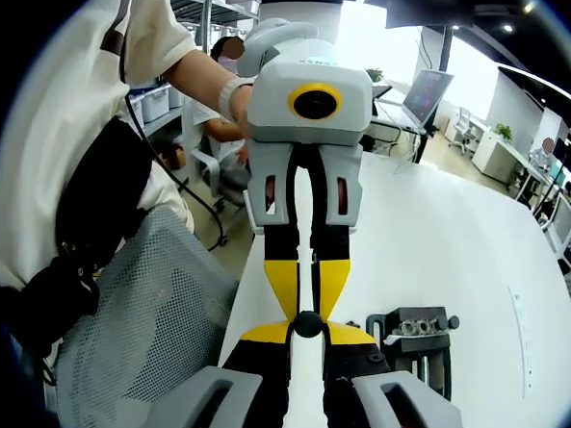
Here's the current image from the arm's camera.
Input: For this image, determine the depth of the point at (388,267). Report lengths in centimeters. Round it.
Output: 29 centimeters
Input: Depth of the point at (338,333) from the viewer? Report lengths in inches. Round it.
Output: 4 inches
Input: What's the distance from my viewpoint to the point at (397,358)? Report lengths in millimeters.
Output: 169 millimeters
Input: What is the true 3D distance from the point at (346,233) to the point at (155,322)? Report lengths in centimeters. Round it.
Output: 22 centimeters
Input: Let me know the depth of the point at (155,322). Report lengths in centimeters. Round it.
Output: 17 centimeters
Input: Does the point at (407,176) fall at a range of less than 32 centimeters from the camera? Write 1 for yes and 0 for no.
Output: 0
